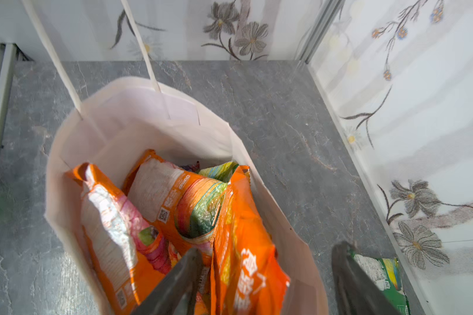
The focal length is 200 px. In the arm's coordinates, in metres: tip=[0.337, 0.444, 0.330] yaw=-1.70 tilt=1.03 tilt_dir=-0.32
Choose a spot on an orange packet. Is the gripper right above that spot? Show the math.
Orange packet: pixel (243, 250)
Going straight down, the gripper lands at: (262, 258)
Offset right in the picture ≈ -0.007 m
Offset up in the picture ≈ 0.003 m
Picture right, in the arm's axes = (cos(yaw), sin(yaw)) = (cos(-1.70), sin(-1.70)) = (-0.129, -0.992)
Picture up, in the arm's axes = (-sin(yaw), cos(yaw)) = (0.992, -0.129)
Move = offset right * picture right + offset up * picture up = -0.007 * (-0.129, -0.992) + 0.003 * (0.992, -0.129) = (0.004, 0.007) m
Target = tip + move = (0.337, 0.444) + (0.004, 0.007) = (0.341, 0.451) m
Distance to move = sqrt(0.004^2 + 0.007^2) = 0.008 m
Lined up (within 0.02 m)? 0.008 < 0.02, so yes
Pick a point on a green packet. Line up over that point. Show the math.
Green packet: pixel (384, 277)
Going straight down, the gripper lands at: (262, 258)
Offset right in the picture ≈ 0.335 m
Offset up in the picture ≈ -0.019 m
Picture right, in the arm's axes = (cos(yaw), sin(yaw)) = (cos(-1.70), sin(-1.70)) = (-0.129, -0.992)
Picture up, in the arm's axes = (-sin(yaw), cos(yaw)) = (0.992, -0.129)
Move = offset right * picture right + offset up * picture up = 0.335 * (-0.129, -0.992) + (-0.019) * (0.992, -0.129) = (-0.062, -0.330) m
Target = tip + move = (0.337, 0.444) + (-0.062, -0.330) = (0.275, 0.114) m
Distance to move = sqrt((-0.062)^2 + (-0.330)^2) = 0.336 m
Lined up before the move (within 0.02 m)? 0.336 >= 0.02, so no
